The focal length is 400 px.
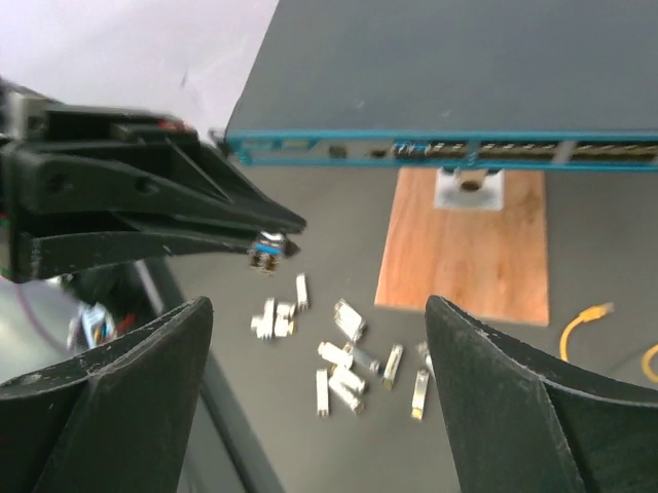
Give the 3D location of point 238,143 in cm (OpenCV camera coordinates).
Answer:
(-8.1, -9.5, 36.0)

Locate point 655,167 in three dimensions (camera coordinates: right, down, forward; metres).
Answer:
(0.243, -0.061, 0.297)

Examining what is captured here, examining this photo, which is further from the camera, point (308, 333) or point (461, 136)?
point (308, 333)

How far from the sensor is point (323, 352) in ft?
1.795

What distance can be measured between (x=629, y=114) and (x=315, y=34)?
281 millimetres

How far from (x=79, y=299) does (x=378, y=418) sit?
43.5 centimetres

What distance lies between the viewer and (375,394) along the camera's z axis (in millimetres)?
507

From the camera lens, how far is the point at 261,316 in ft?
1.984

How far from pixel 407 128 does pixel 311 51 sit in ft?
0.469

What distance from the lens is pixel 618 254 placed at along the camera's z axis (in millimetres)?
527

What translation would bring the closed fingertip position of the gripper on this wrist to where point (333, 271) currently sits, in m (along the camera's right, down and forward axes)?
(0.011, 0.013, 0.468)

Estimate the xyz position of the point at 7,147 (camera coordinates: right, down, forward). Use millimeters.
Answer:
(-119, -38, 147)

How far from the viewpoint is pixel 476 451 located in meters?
0.101

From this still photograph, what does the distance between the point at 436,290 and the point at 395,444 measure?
20.4 cm

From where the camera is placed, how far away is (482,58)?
33.5cm

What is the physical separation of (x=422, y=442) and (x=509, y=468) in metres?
0.427

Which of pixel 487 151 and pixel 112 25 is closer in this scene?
pixel 487 151

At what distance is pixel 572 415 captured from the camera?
66 mm

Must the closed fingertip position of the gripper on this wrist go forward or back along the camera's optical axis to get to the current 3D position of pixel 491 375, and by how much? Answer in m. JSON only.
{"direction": "back", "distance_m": 0.054}

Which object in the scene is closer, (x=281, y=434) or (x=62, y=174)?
(x=62, y=174)

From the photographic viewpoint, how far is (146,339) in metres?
0.096

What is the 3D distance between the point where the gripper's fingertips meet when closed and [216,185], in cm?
9.2

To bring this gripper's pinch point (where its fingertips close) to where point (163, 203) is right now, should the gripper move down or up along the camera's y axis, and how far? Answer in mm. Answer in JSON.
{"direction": "up", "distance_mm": 40}

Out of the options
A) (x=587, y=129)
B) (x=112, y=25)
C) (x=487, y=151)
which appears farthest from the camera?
(x=112, y=25)

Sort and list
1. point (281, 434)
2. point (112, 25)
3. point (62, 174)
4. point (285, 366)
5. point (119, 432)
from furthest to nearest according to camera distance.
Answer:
point (112, 25) → point (285, 366) → point (281, 434) → point (62, 174) → point (119, 432)

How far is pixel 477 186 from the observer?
56.5 centimetres

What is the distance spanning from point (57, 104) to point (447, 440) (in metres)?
0.479
